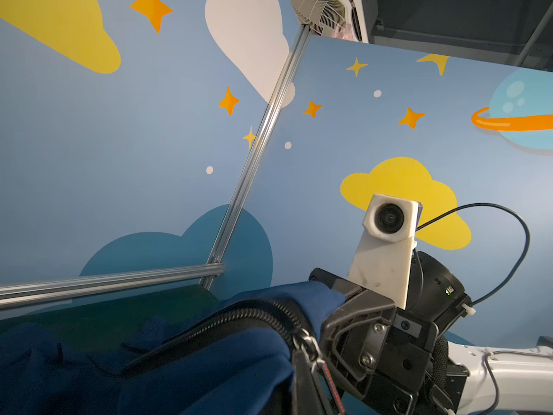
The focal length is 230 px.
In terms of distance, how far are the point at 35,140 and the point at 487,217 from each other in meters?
0.928

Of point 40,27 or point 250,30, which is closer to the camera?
point 40,27

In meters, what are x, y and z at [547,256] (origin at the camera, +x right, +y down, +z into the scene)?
(0.599, 0.100, 0.477)

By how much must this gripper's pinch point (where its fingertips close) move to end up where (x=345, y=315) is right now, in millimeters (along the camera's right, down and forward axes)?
(36, -1, 36)

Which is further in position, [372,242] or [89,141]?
[89,141]

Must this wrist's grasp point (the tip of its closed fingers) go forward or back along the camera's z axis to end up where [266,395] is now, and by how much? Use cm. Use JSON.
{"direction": "back", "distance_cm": 2.4}

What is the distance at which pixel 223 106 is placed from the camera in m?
0.678

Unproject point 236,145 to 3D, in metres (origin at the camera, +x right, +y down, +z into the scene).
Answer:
(-0.127, -0.179, 0.765)

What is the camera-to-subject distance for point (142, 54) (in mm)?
497

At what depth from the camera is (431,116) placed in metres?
0.614

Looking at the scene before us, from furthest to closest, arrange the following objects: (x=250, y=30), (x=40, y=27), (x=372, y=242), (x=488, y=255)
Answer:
(x=250, y=30), (x=488, y=255), (x=40, y=27), (x=372, y=242)

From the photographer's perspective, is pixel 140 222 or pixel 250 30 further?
pixel 250 30

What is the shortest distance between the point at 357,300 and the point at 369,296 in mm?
16

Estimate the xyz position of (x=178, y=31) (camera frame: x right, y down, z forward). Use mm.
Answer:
(-204, -343, 530)

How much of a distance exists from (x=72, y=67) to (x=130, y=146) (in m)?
0.148

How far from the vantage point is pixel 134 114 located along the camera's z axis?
521mm

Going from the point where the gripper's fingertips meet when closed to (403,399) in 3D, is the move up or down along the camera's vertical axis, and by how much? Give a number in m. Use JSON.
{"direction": "down", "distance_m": 0.055}

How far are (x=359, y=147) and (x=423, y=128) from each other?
0.164 meters

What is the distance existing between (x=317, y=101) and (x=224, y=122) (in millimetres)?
303

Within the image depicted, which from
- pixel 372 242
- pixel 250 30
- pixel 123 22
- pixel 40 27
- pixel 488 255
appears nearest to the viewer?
pixel 372 242

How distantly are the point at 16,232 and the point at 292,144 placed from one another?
0.674 m

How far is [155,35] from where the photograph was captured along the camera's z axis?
502 mm

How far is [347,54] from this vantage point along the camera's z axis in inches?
29.11

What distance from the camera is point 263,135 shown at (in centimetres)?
81.7

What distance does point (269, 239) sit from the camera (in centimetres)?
79.0

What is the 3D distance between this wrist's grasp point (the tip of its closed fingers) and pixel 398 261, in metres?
0.127

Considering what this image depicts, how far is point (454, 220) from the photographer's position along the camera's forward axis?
561 mm
